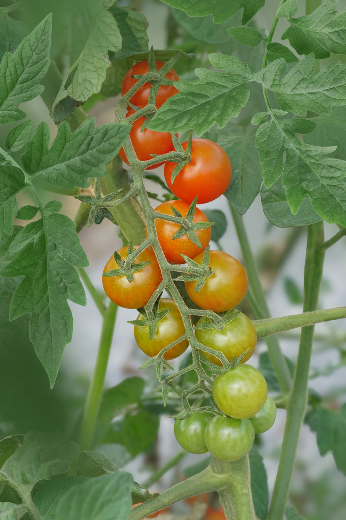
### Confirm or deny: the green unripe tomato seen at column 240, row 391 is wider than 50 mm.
no

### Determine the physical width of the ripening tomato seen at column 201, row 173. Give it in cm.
3.0 cm

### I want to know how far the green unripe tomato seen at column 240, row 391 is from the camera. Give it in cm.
28.2 cm

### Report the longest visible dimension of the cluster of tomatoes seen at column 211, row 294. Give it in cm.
18.3 cm

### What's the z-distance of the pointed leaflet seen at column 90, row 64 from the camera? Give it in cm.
30.2 cm

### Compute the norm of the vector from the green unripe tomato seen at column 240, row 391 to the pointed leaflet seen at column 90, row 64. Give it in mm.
160 mm

